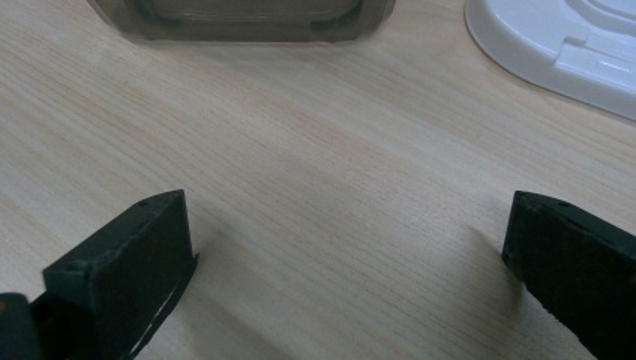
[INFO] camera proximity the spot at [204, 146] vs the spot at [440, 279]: The spot at [440, 279].
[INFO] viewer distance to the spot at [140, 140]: 11.6 cm.
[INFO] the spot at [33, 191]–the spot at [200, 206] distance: 5.7 cm.
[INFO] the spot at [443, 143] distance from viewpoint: 11.6 cm.
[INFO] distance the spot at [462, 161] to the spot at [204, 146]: 9.0 cm.
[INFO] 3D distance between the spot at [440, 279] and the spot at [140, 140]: 11.0 cm.
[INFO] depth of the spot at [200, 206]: 10.5 cm.
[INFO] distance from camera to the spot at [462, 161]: 11.2 cm.
